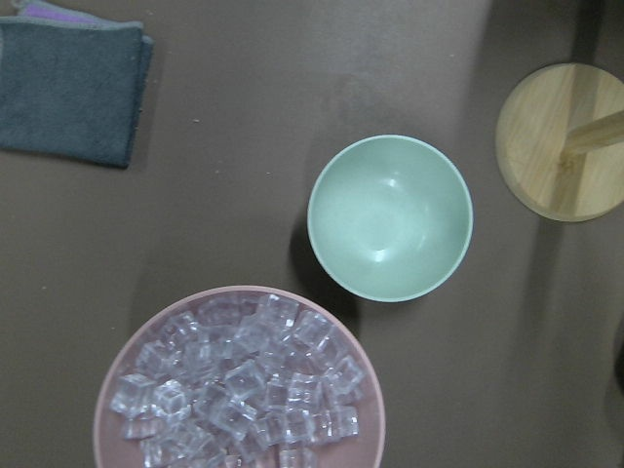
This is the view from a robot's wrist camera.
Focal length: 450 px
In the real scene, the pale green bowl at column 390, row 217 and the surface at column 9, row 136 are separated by 33.8 cm, point to point.
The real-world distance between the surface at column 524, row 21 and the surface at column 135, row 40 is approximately 36.3 cm.
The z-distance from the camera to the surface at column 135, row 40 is 39.3 cm.
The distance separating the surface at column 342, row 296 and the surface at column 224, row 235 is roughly 12.1 cm.
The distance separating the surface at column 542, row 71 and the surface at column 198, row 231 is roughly 35.3 cm.
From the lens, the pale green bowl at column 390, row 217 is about 41.0 cm away.
